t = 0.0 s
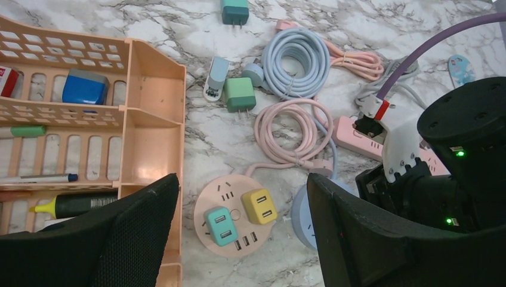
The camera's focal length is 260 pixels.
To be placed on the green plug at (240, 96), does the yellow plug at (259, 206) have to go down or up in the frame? up
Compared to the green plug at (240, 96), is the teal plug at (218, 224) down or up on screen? down
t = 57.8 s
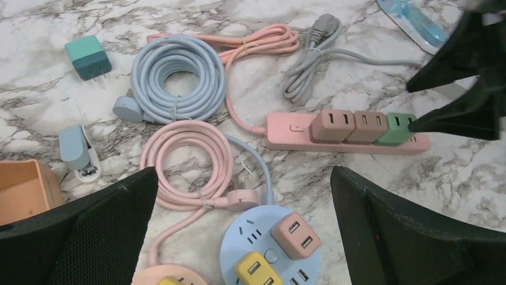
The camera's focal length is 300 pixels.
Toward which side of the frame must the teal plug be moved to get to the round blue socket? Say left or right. right
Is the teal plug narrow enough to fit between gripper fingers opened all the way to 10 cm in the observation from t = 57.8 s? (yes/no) yes
